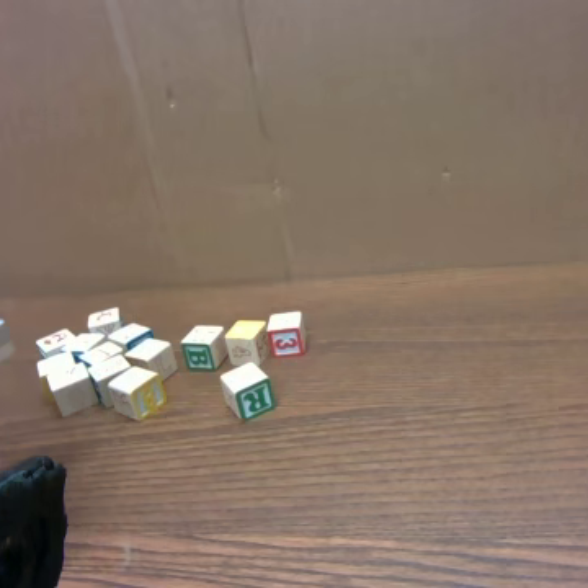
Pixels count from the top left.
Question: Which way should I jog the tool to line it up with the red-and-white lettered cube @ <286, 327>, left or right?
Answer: left

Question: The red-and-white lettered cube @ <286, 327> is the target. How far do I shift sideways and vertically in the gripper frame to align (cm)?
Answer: left: 5.5 and down: 15.9

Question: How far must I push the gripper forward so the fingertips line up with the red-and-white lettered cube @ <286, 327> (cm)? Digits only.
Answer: 35.4

